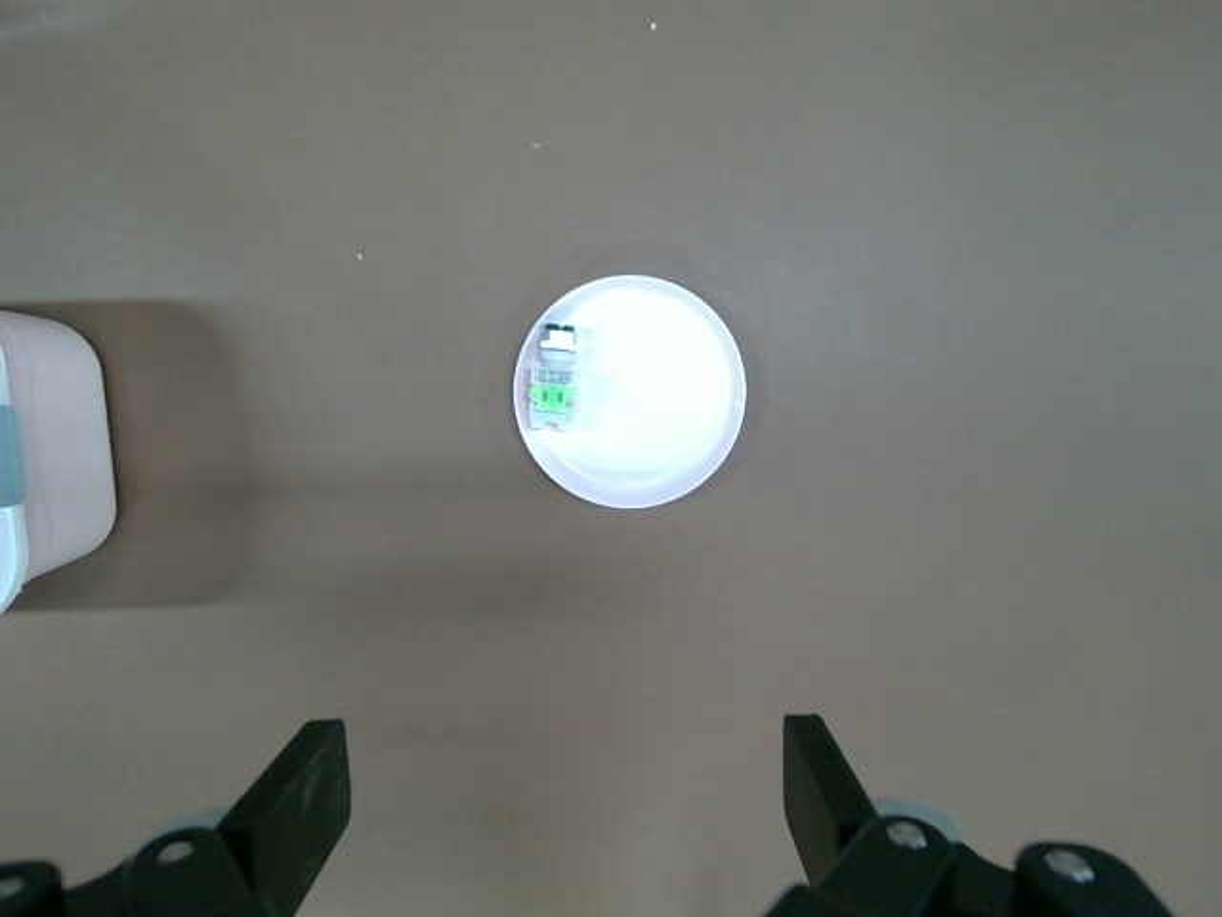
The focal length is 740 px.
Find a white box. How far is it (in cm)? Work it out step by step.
Position in the image: (48, 438)
Edge pixels: (58, 321), (58, 566)
Size in the image = 566 - 321 = 245 px
Real size: about 18.8 cm
Distance from the camera = focal length * real size / size in the image = 740 * 18.8 / 245 = 56.8 cm
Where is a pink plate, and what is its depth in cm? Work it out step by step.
Position in the image: (669, 381)
Edge pixels: (630, 276), (630, 509)
Size in the image = 509 - 276 = 233 px
Real size: about 18.6 cm
Distance from the camera = focal length * real size / size in the image = 740 * 18.6 / 233 = 59.1 cm
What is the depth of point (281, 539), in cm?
62.1
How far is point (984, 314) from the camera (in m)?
0.592
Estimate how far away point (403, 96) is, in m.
0.579
